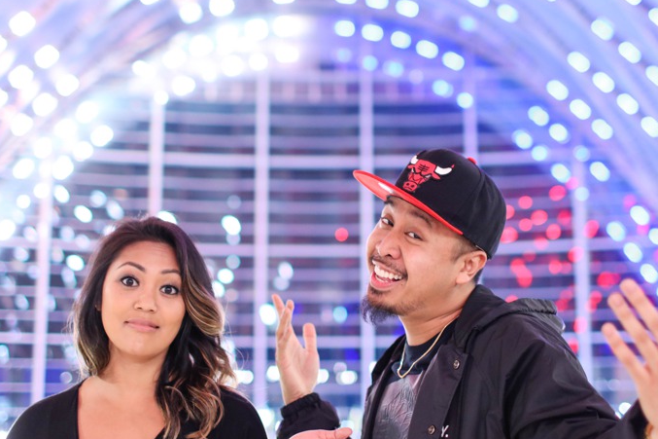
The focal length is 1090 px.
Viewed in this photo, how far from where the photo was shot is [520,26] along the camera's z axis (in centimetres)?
3658

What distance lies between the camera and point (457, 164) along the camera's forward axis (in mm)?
3955

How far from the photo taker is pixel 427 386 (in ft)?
12.1

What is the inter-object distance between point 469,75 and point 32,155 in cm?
1481

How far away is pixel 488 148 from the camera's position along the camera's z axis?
36.1 meters

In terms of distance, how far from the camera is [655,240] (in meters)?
34.3

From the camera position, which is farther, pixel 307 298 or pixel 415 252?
pixel 307 298

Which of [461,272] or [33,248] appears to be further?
[33,248]

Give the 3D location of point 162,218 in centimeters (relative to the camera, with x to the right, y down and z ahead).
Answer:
(-69, 0, 459)

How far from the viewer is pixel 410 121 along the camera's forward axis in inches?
1427

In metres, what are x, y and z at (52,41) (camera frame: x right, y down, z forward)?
(-8.26, -5.33, 32.80)

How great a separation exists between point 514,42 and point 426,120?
4489 millimetres

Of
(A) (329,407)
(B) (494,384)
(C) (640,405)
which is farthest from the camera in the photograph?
(A) (329,407)

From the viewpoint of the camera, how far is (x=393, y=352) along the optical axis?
4331 millimetres

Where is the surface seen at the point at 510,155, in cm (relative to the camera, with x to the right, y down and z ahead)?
(593, -209, 3548)

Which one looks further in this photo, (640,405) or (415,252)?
(415,252)

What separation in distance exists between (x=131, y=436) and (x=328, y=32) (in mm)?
34628

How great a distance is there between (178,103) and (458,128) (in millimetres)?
9282

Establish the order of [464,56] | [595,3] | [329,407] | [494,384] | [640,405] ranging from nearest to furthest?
[640,405], [494,384], [329,407], [595,3], [464,56]

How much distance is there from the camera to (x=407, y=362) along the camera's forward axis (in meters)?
4.10

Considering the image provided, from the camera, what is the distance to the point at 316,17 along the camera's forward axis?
38.5 metres

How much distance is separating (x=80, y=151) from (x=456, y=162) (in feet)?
105

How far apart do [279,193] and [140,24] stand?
24.3 ft
